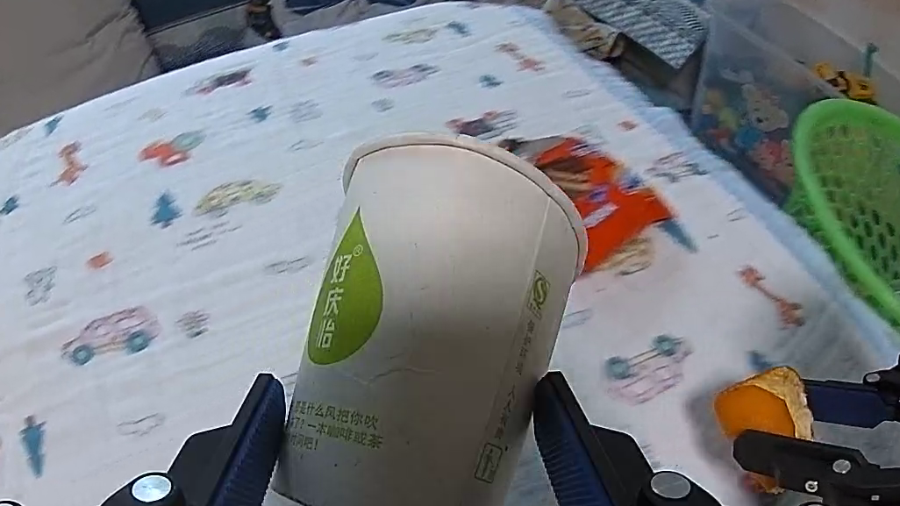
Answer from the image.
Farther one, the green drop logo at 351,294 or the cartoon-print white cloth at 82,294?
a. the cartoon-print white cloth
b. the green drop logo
a
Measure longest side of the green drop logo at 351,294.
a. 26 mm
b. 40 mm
a
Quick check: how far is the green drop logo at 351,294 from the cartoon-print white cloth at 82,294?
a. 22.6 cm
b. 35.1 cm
a
